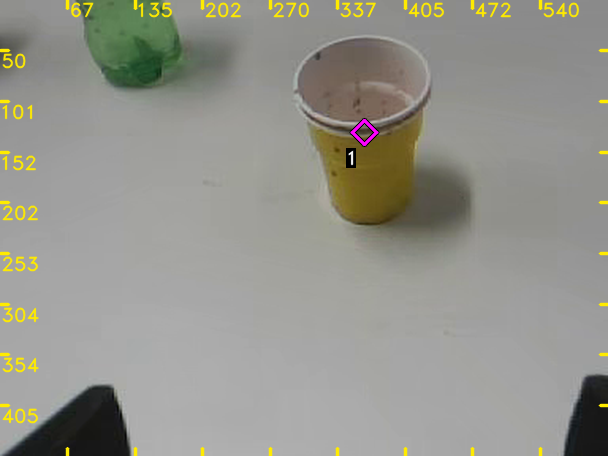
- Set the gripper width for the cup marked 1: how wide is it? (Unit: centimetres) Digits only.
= 5.8
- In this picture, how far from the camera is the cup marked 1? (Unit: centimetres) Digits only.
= 37.4
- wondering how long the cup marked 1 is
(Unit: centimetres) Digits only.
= 9.6
